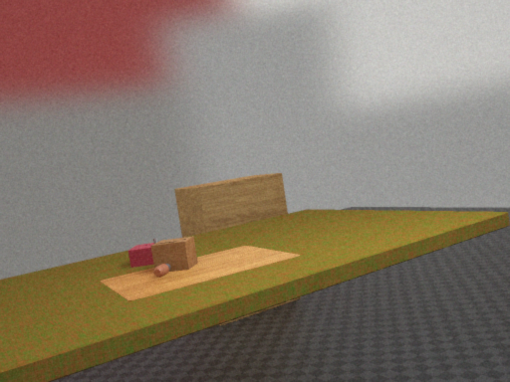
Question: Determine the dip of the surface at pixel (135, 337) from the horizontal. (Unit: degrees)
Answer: 90

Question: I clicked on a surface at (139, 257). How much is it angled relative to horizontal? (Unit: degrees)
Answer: 90

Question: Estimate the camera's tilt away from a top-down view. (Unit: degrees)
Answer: 86

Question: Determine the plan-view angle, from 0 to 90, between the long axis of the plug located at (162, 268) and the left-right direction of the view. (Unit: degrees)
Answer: 72

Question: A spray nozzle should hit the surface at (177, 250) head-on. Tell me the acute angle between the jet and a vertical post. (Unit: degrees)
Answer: 90

